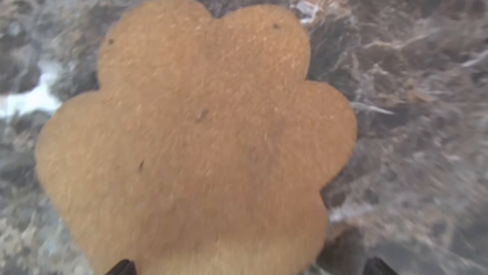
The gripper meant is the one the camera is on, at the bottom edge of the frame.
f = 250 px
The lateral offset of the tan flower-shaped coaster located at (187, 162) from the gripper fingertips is twenty-three millimetres to the left.
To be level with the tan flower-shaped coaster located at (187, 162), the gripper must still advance twenty-three millimetres.
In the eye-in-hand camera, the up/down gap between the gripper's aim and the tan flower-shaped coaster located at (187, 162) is thirty-one millimetres up.
